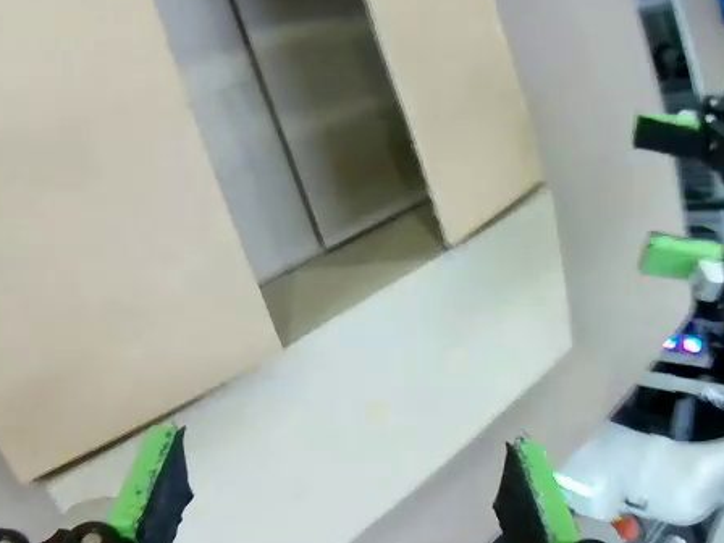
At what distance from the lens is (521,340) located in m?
0.38

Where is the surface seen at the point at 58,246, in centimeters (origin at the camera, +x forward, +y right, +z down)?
(19.9, -11.3, -1.0)

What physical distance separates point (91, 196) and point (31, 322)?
0.05m

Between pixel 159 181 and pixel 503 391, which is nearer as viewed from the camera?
pixel 159 181

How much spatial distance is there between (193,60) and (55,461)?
249 mm

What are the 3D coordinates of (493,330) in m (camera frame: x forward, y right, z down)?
(0.358, 0.082, 0.036)

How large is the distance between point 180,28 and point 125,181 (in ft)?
0.56

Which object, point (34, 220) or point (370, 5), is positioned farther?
point (370, 5)

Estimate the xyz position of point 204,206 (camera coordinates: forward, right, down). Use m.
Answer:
(0.227, -0.062, -0.027)

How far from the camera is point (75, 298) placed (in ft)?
0.67

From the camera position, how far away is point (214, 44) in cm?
34.6

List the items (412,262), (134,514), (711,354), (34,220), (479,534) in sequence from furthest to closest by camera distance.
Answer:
(711,354) > (479,534) > (412,262) > (34,220) > (134,514)

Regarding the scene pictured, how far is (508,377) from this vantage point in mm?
371

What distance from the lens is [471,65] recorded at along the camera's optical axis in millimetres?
329

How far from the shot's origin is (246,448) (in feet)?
0.84

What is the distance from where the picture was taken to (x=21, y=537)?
0.09 metres

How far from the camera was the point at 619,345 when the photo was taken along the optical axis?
2.184 ft

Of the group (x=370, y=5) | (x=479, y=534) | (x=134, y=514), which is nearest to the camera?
(x=134, y=514)

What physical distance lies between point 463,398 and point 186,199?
8.12 inches

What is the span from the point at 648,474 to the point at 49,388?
2.354 ft

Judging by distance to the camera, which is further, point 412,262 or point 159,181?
point 412,262

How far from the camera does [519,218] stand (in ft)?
1.20

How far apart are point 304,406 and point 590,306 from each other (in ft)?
1.46
